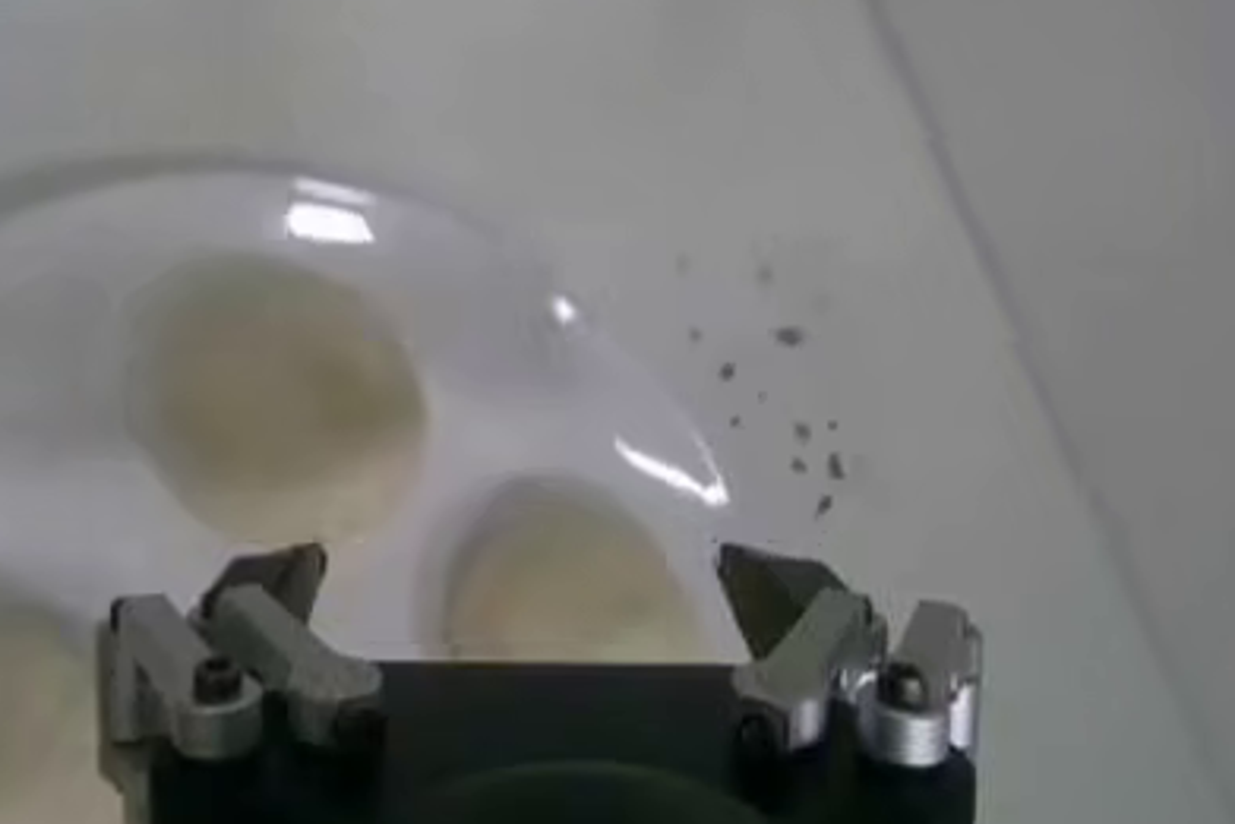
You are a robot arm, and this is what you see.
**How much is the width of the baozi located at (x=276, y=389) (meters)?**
roughly 0.089 meters

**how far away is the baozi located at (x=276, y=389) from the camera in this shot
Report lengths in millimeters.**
About 306 millimeters.

